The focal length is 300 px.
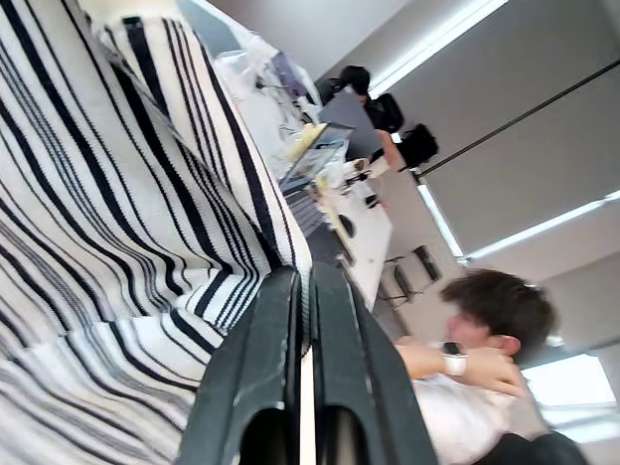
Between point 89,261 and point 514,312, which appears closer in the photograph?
point 89,261

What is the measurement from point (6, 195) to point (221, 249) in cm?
8.2

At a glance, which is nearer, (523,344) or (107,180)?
(107,180)

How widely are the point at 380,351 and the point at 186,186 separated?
0.265 ft

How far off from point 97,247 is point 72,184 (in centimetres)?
3.1

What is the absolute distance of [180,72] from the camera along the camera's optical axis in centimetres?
7.8

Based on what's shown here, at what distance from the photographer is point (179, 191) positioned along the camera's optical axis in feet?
0.347

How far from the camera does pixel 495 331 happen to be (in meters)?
0.629

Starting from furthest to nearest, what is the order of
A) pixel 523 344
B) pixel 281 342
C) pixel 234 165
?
pixel 523 344, pixel 234 165, pixel 281 342

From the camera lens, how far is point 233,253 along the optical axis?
0.362ft

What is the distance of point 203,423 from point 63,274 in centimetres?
13.1

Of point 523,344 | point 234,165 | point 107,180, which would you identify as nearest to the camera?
point 234,165

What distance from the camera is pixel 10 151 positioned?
0.348 feet

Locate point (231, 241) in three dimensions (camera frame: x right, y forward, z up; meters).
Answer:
(-0.028, 0.108, -0.003)

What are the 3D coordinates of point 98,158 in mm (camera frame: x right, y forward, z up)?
(-73, 106, 25)

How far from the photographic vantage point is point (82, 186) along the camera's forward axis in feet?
0.371

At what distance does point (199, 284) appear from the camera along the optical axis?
125 mm

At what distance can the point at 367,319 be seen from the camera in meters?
0.068

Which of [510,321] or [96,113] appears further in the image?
[510,321]

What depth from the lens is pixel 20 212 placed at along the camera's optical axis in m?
0.116

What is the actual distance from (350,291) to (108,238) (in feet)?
0.354

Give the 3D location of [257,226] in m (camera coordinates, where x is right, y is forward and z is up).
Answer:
(-0.015, 0.089, 0.002)

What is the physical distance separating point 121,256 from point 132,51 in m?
0.089
